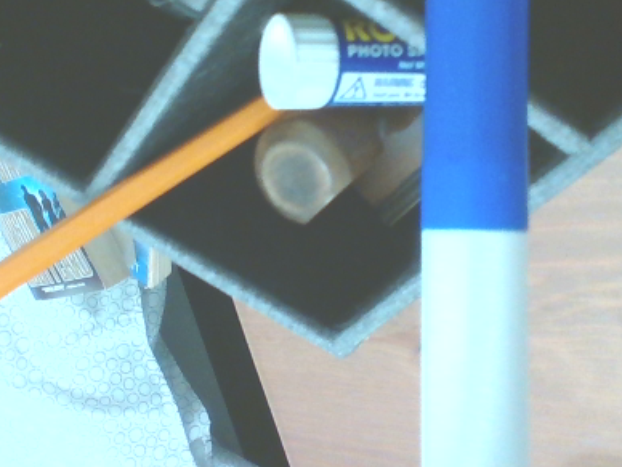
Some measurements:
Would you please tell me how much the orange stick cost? Sorry, the photo can't tell me that.
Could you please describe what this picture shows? It shows a dark, divided organizer with pale grey edges holding a few cylindrical items, with an orange stick and a blue-and-white cylinder in front, above a wood-look surface and a patterned white cloth.
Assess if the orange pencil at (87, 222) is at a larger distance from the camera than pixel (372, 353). no
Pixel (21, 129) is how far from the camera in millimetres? About 222 millimetres.
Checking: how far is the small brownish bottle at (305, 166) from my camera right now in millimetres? 216 millimetres, roughly.
